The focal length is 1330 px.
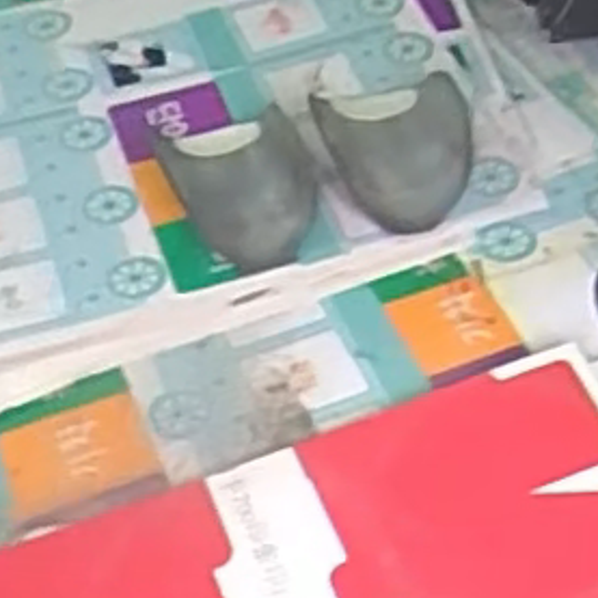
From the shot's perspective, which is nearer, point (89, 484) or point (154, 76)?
point (89, 484)

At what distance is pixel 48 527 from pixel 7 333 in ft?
0.548

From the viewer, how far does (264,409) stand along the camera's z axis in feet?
2.776

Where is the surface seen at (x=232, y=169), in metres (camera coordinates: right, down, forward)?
(-0.048, -0.094, 0.986)

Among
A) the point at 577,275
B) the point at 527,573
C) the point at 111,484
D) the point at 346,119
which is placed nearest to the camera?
the point at 527,573

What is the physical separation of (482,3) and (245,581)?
606mm

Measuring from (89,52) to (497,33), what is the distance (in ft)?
1.105

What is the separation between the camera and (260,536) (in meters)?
0.767

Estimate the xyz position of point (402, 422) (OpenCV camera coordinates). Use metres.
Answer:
(0.063, 0.075, 0.808)

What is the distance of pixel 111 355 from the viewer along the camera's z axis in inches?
34.78

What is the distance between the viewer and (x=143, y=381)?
2.846 ft

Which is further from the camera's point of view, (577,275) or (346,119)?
(346,119)

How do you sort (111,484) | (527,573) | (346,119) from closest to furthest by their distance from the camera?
(527,573) → (111,484) → (346,119)

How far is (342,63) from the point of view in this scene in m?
1.078

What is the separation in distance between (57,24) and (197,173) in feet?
0.801

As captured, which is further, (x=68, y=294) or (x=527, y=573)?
(x=68, y=294)

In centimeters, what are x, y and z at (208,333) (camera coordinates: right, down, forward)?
(-6.0, 2.3, 89.5)

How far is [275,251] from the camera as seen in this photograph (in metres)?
0.939

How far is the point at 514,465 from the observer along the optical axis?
778 mm

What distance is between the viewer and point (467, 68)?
3.526 feet

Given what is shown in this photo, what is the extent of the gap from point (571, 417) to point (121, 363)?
0.293m

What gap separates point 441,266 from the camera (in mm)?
927

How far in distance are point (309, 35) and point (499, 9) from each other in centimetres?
16.2
